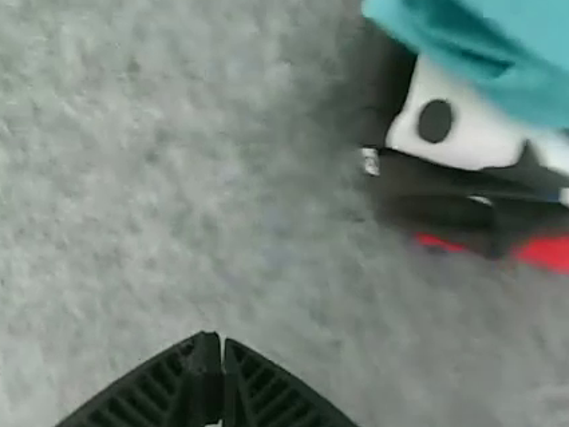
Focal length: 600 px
The range from the camera to pixel <492, 236> is 18.0 centimeters.
From where the picture was taken, pixel <529, 52> is about 13.3 centimeters away.
Pixel <237, 158> sits 21.0 centimeters from the camera.
